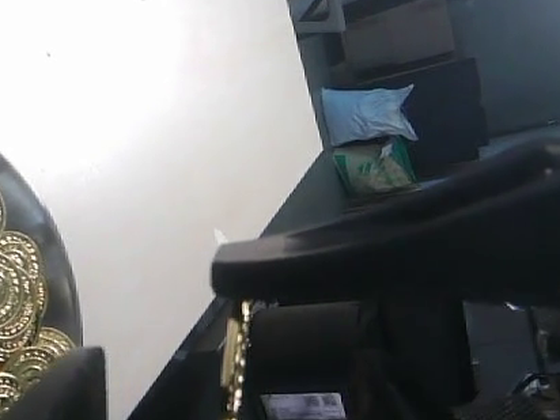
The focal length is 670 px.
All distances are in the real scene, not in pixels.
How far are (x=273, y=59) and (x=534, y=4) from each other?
3.220 meters

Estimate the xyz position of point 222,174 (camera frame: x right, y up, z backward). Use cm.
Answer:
(-4.9, 3.0, -57.0)

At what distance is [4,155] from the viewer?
0.300 m

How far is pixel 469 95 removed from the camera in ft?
12.557

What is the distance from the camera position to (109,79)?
1.390ft

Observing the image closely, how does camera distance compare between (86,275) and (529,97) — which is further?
(529,97)

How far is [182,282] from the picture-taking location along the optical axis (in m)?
0.475

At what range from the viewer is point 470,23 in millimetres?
3672

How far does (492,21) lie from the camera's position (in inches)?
143.44

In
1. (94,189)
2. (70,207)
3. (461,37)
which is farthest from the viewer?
(461,37)

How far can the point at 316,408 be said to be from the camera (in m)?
0.489

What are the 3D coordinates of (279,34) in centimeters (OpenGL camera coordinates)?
(-0.1, 20.6, -79.1)

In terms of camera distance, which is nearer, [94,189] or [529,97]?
[94,189]

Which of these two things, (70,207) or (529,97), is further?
(529,97)

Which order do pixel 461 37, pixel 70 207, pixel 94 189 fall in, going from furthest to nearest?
pixel 461 37 > pixel 94 189 > pixel 70 207

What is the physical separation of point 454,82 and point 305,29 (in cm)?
238.8

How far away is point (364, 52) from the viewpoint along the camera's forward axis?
3.943 meters

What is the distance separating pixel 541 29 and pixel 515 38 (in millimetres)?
126

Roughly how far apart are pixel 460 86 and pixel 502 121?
298 mm

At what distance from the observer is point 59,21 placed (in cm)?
38.3

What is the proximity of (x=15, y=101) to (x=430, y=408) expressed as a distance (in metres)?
0.298

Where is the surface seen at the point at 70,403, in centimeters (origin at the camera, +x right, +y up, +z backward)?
(-2.9, -2.7, -9.1)

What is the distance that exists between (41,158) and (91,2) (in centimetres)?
12.7
